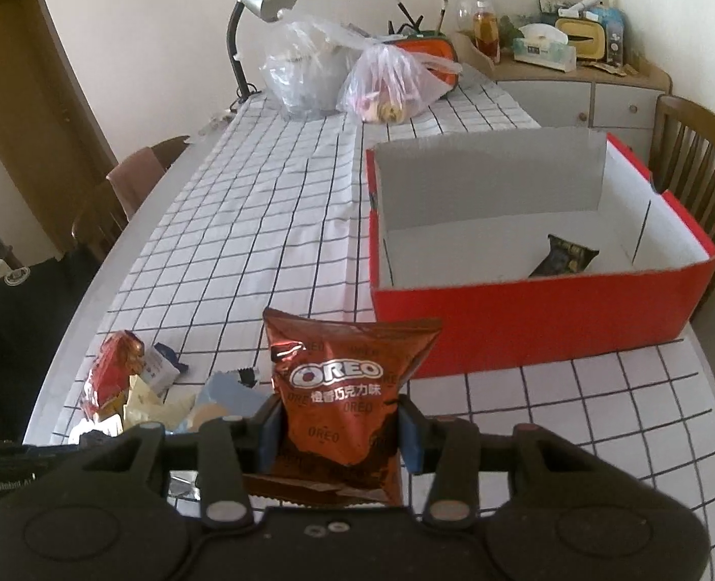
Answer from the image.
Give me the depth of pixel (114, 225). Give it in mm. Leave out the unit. 832
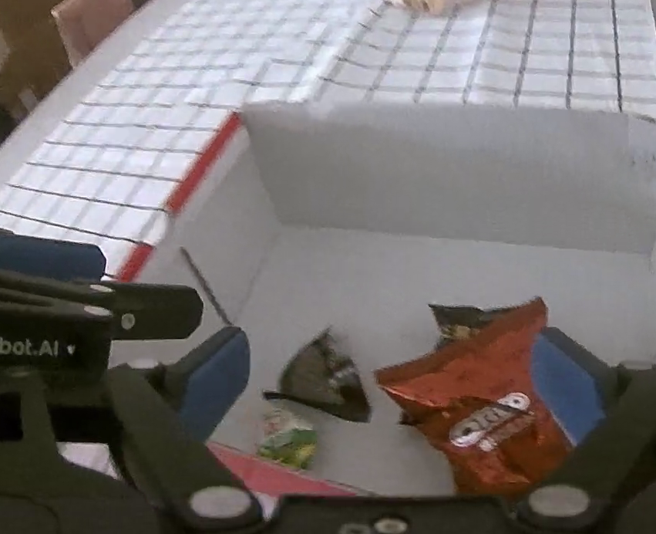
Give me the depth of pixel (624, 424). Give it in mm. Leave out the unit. 71
